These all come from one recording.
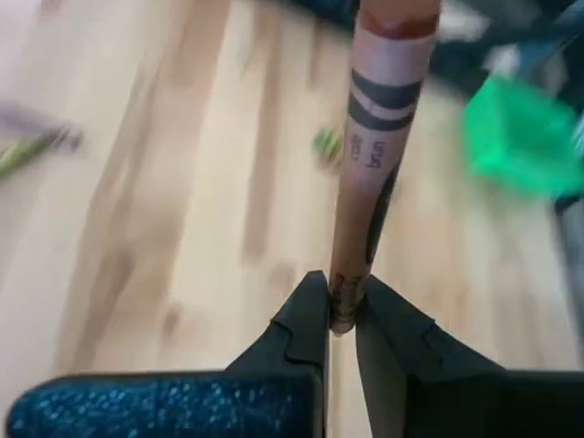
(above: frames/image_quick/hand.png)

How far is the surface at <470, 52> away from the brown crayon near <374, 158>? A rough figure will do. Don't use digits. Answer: forty-seven centimetres
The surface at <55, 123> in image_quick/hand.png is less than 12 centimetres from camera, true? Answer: no
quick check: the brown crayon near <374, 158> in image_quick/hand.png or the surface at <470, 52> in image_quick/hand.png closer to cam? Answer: the brown crayon near <374, 158> in image_quick/hand.png
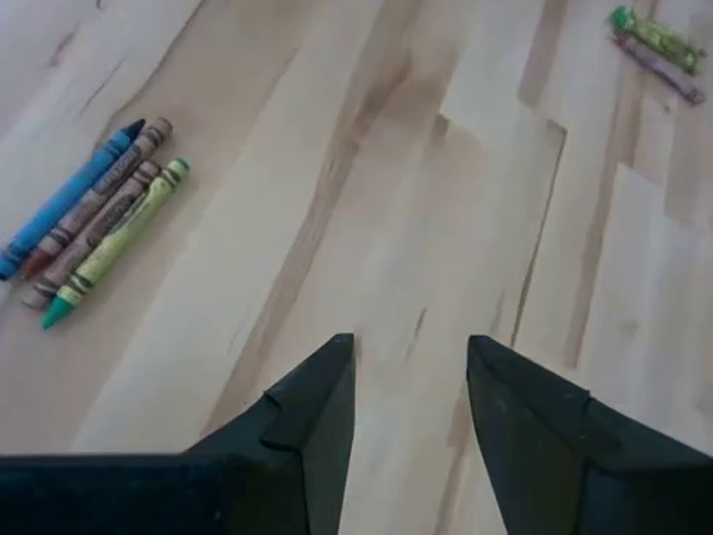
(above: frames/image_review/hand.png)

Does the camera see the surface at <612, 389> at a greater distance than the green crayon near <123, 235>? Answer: yes
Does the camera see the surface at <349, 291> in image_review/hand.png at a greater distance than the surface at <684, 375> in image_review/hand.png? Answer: no
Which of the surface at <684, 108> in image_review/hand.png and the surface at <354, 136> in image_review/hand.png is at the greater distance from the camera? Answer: the surface at <684, 108> in image_review/hand.png
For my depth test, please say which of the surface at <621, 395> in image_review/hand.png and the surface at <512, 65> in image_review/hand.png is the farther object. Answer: the surface at <512, 65> in image_review/hand.png
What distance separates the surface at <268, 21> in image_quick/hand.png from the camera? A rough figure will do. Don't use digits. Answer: thirty-nine centimetres
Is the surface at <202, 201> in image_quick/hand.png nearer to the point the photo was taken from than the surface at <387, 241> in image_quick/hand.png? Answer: yes
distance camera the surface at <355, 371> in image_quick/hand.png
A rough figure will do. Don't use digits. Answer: twenty-nine centimetres
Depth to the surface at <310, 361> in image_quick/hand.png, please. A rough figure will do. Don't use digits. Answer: six centimetres
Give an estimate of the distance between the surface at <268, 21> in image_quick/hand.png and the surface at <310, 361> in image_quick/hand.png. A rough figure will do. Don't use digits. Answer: forty centimetres
